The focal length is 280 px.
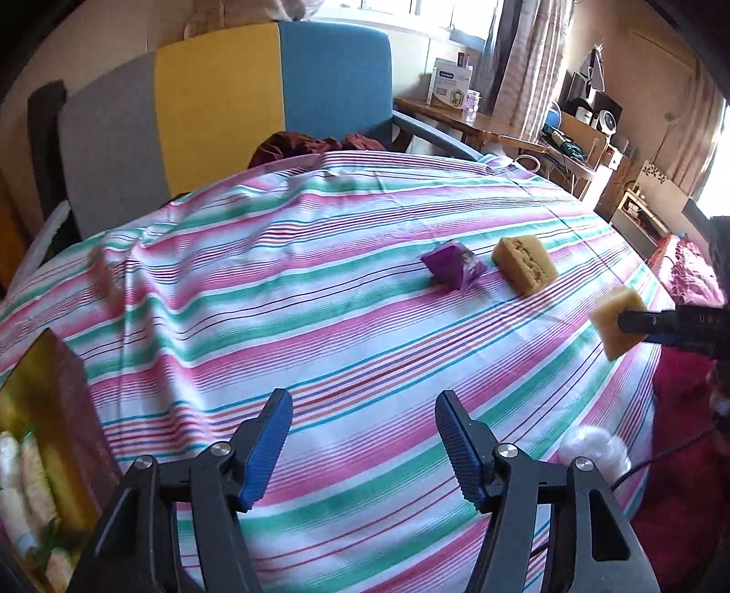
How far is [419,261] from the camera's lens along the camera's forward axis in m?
0.28

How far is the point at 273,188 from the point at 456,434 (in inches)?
13.69

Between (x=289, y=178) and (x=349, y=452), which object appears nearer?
(x=349, y=452)

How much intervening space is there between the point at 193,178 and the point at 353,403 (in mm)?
815

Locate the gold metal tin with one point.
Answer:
[49,410]

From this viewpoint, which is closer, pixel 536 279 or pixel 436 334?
pixel 436 334

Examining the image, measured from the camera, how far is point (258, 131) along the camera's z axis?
0.64 meters

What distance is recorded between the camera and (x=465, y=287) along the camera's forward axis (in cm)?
24.8

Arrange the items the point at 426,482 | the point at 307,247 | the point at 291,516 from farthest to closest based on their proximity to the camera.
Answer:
1. the point at 307,247
2. the point at 426,482
3. the point at 291,516

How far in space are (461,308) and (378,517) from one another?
0.19 meters

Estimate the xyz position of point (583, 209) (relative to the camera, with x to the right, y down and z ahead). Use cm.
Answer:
(55.0, -27.5, 49.5)

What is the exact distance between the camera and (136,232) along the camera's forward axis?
27.1cm

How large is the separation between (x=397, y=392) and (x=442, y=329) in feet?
0.23

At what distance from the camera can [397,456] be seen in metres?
0.16

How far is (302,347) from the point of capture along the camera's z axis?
0.20 meters

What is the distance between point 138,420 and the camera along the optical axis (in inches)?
5.72

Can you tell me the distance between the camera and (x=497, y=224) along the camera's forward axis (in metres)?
0.35

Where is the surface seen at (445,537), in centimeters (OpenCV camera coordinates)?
(4.9, 13.1, 12.5)
